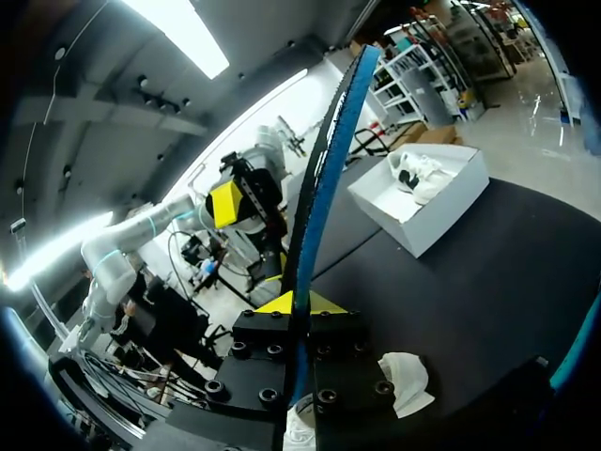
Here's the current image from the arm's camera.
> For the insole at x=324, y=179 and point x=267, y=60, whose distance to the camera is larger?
point x=267, y=60
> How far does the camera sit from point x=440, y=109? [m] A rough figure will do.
2.2 m
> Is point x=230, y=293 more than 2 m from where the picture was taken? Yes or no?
yes
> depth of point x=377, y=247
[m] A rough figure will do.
0.5 m
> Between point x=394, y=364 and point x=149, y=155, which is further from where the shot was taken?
point x=149, y=155
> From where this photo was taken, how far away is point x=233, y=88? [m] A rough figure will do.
3.7 m
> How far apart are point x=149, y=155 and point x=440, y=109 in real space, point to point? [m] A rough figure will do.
5.8 m
